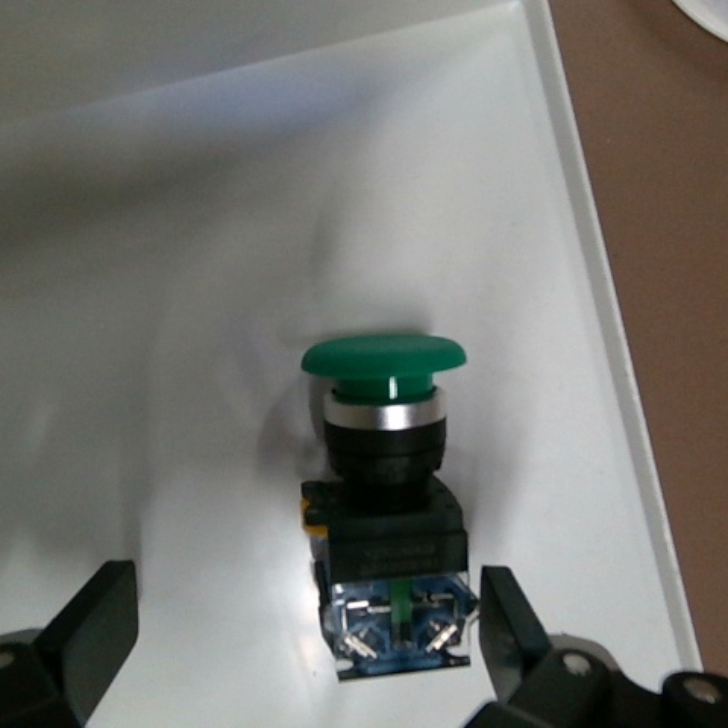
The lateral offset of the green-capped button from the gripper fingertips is 19 millimetres right.
